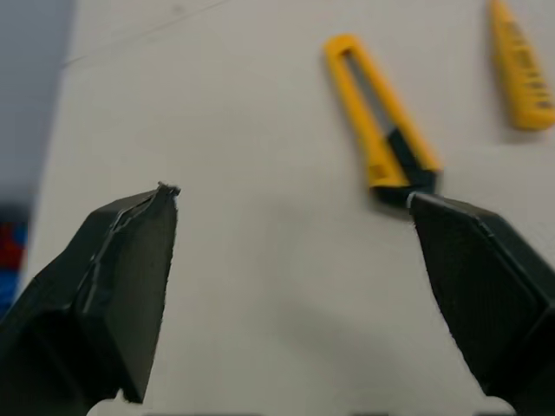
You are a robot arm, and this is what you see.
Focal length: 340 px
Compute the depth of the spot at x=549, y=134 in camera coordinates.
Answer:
173 mm.
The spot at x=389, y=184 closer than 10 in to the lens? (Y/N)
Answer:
Y.
